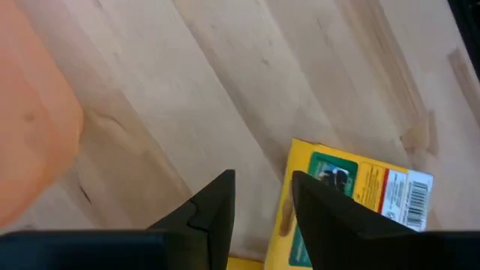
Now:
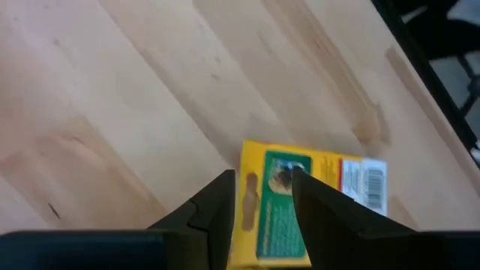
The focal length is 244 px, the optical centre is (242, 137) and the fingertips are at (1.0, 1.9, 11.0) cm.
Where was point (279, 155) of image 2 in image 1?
[325, 158]
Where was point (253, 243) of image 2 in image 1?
[288, 248]
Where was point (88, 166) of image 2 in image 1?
[123, 148]
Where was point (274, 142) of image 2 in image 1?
[321, 143]
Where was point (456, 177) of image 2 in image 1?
out of view
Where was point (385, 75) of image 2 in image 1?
[443, 79]
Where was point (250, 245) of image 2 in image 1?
[284, 251]
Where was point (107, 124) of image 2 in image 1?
[145, 103]
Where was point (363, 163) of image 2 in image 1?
[409, 175]
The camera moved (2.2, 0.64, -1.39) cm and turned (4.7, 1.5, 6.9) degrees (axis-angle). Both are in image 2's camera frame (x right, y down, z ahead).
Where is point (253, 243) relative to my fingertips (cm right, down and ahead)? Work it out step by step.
Same point in image 1: (288, 248)
Lens distortion: small
With the camera's turn undone = (288, 248) rotated by (-4.7, -1.5, -6.9) degrees = (298, 266)
Parallax in x = 298 - 253 = 45 px
Pixels from centre = 298 - 242 = 56 px
Depth = (focal length · move right - pixels from centre · move ahead) / parallax = (244 · 2.2 - 56 · (-1.39)) / 45 = (536.8 - (-77.84)) / 45 = 614.64 / 45 = 13.7 cm
Right of the camera = (x - centre x) · depth / focal length = (253 - 242) · 13.7 / 244 = 0.6 cm
Down from the camera = (y - centre y) · depth / focal length = (243 - 137) · 13.7 / 244 = 6.0 cm
From the fingertips = (right, down, depth) - fingertips = (0.6, 6.0, 13.7) - (1.0, 1.9, 11.0) = (-0.4, 4.1, 2.7) cm
Would closing now pinch that exact spot? no
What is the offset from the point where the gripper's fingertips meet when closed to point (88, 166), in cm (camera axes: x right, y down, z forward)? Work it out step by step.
Same point in image 1: (123, 148)
Lens distortion: small
With the camera's turn undone = (123, 148) rotated by (-4.7, -1.5, -6.9) degrees = (117, 183)
Parallax in x = 117 - 88 = 29 px
Pixels from centre = 117 - 242 = -125 px
Depth = (focal length · move right - pixels from centre · move ahead) / parallax = (244 · 2.2 - (-125) · (-1.39)) / 29 = (536.8 - 173.75) / 29 = 363.05 / 29 = 12.5 cm
Right of the camera = (x - centre x) · depth / focal length = (88 - 242) · 12.5 / 244 = -7.9 cm
Down from the camera = (y - centre y) · depth / focal length = (166 - 137) · 12.5 / 244 = 1.5 cm
From the fingertips = (right, down, depth) - fingertips = (-7.9, 1.5, 12.5) - (1.0, 1.9, 11.0) = (-8.9, -0.4, 1.5) cm
Would closing now pinch that exact spot? no
